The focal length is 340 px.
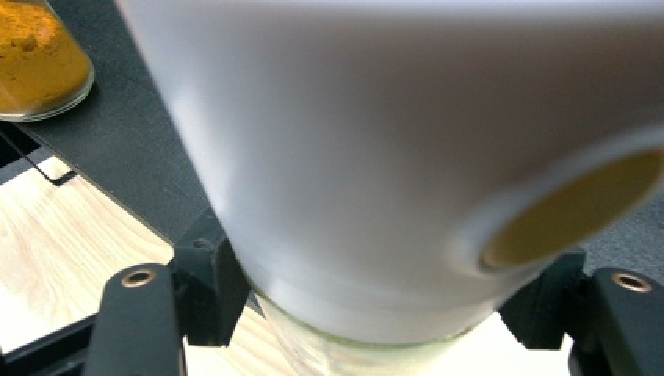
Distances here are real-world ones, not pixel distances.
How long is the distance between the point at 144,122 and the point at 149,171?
0.144 feet

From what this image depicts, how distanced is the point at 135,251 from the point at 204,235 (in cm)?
39.0

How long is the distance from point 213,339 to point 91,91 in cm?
24.7

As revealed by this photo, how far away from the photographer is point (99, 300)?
36.5 cm

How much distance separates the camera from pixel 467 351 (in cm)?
34.4

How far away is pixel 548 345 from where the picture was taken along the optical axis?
7.4 cm

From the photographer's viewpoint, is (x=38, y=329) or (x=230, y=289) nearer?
(x=230, y=289)

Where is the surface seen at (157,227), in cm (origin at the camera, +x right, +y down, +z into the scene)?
(-9.3, 2.1, 18.1)

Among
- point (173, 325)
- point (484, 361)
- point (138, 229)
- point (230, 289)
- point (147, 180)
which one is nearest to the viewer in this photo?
point (173, 325)

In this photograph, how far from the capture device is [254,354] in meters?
0.343

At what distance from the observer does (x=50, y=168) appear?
48.1 cm

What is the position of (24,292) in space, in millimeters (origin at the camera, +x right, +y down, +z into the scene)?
(-335, 114, 369)

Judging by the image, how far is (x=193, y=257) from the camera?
0.231 ft

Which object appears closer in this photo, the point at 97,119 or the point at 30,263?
the point at 97,119

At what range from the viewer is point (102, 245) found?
0.405 metres

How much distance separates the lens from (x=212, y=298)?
0.072 meters

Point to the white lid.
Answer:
(353,141)

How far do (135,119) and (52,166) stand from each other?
37.0 centimetres
